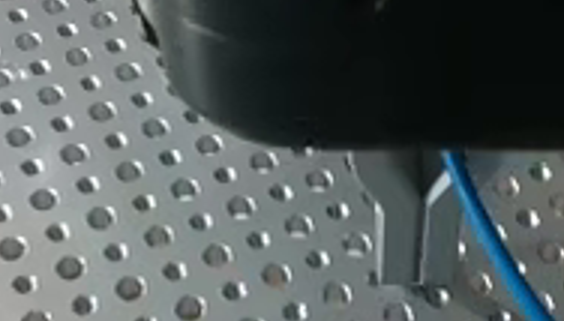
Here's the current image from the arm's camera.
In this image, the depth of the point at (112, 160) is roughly 312 mm.
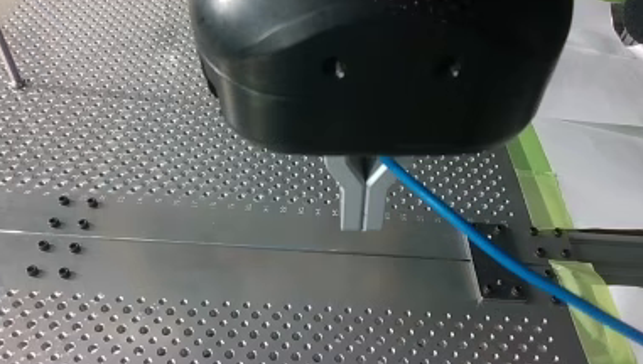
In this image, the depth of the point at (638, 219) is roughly 628 mm.
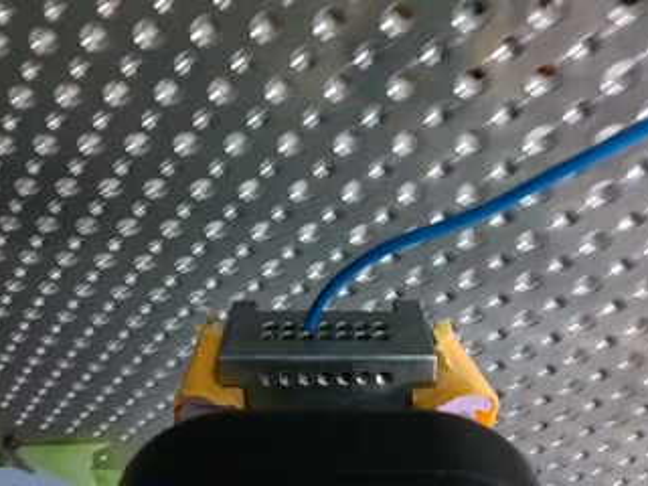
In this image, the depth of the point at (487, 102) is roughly 188 mm.
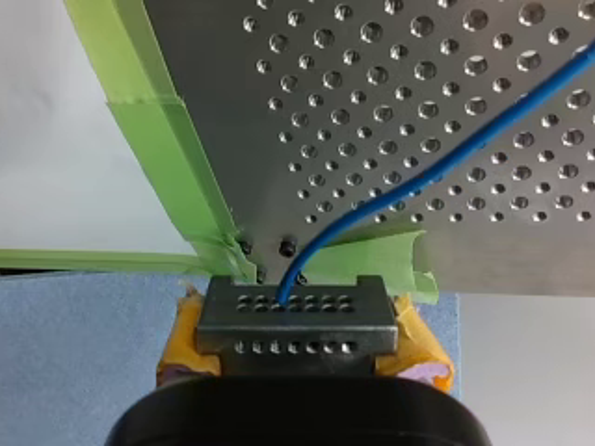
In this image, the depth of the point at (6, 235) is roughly 423 mm.
